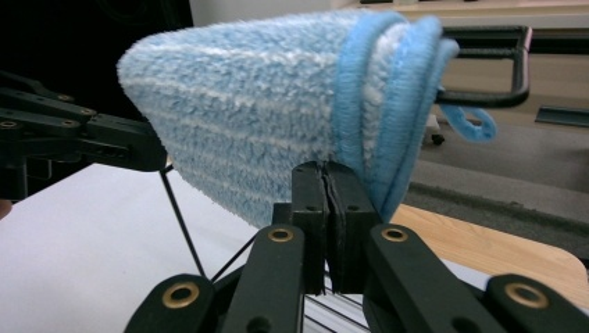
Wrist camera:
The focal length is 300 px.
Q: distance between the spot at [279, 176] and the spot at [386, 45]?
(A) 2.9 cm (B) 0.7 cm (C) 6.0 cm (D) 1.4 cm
(C)
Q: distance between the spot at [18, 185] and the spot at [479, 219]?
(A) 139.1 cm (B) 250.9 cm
(A)
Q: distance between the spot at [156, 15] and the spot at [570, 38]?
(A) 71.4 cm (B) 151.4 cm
(B)
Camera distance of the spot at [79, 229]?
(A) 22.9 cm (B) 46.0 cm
(B)
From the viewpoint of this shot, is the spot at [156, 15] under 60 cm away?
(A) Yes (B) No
(B)
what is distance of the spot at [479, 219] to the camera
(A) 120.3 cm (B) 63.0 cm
(A)
